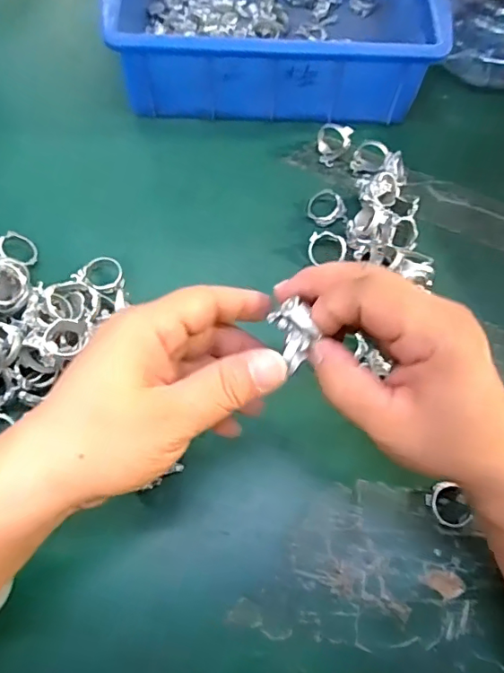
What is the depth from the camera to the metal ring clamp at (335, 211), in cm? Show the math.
Edges: (306, 208), (346, 208)
True size parallel to the image plane ≈ 2.9 cm
Size in the image = 346 − 306 = 40 px
Focal length ≈ 500 px
Depth = focal length × true size ÷ size in the image = 500 × 2.9 ÷ 40 = 36.2 cm
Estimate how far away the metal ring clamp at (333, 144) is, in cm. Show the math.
Edges: (329, 123), (329, 166)
True size parallel to the image plane ≈ 3.4 cm
Size in the image = 166 − 123 = 43 px
Depth = focal length × true size ÷ size in the image = 500 × 3.4 ÷ 43 = 39.5 cm
